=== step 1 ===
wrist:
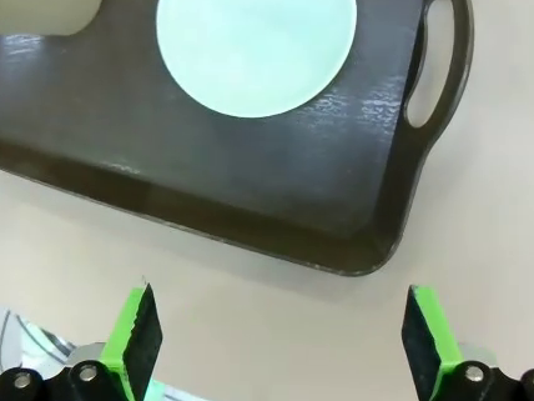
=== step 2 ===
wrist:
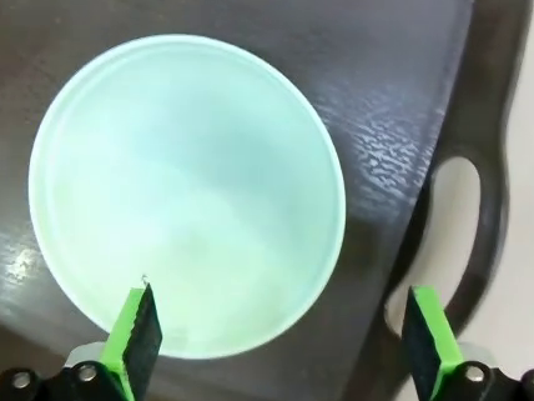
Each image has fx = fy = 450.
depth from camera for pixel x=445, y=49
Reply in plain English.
The depth is 181mm.
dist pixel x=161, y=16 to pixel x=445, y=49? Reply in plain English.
It comes to 128mm.
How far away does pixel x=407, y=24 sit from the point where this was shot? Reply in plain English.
180mm or so.
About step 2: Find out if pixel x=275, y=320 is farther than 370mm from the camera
no
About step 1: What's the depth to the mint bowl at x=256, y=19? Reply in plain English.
About 242mm.
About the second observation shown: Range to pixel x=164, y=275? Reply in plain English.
I'd say 173mm.
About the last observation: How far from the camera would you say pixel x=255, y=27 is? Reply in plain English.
Looks like 187mm.
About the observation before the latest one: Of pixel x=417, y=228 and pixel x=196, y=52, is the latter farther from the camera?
no
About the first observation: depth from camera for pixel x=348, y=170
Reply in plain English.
About 295mm from the camera.
